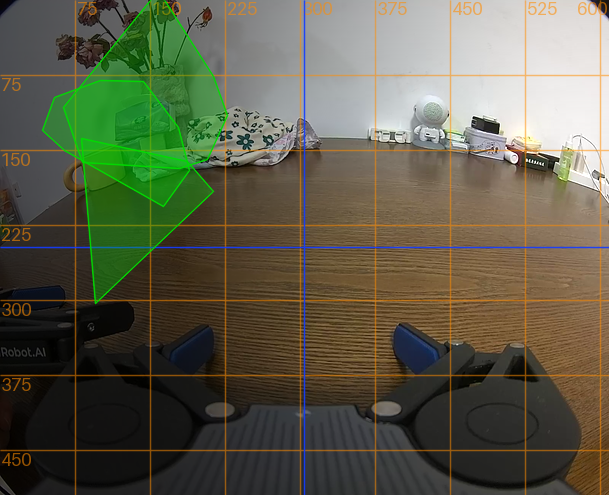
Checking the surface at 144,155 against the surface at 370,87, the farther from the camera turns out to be the surface at 370,87.
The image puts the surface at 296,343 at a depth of 15.7 cm.
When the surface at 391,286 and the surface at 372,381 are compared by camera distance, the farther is the surface at 391,286.
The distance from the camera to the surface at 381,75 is 57.5 cm.
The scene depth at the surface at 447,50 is 50.0 cm.
